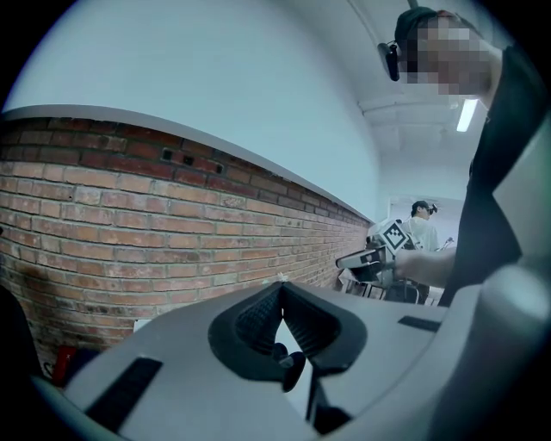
> What distance separates the spot at pixel 169,181 from the camera? [m]
about 0.360 meters
> What distance separates the spot at pixel 367,257 from the camera? [m]
about 0.285 meters
> What distance separates the spot at pixel 174,115 from the camera? [m]
about 0.231 meters
> What distance separates the spot at pixel 292,183 from the camera? [m]
about 0.753 meters
> What distance separates the spot at pixel 217,108 from the camera? [m]
about 0.301 meters
> What distance separates the spot at pixel 350,244 from the camera? [m]
about 1.698 meters
> Looking at this photo, what's the depth of the spot at pixel 208,145? [m]
about 0.427 meters
> Based on this photo, what's the distance between the spot at pixel 174,115 and the spot at pixel 208,145? [m]
about 0.196 meters
